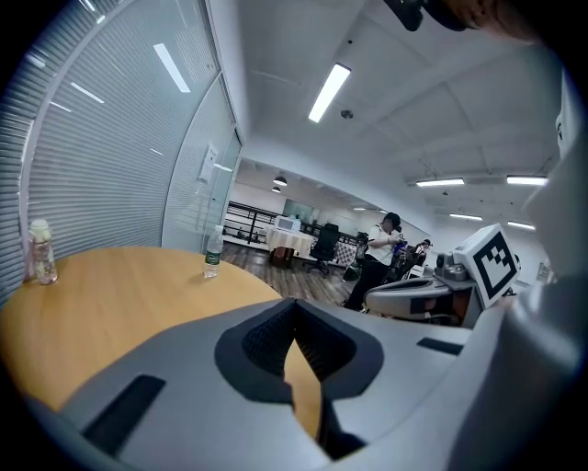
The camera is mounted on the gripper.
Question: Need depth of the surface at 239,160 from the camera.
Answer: 9.2 ft

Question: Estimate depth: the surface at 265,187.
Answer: 14.4 ft

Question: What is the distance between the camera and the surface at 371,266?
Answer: 5.4 ft

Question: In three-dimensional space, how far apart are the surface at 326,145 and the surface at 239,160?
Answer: 7.3 ft

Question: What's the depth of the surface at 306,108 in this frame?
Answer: 8.1 ft

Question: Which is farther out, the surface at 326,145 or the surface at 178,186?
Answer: the surface at 326,145

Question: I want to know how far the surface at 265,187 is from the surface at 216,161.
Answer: 8.9 ft

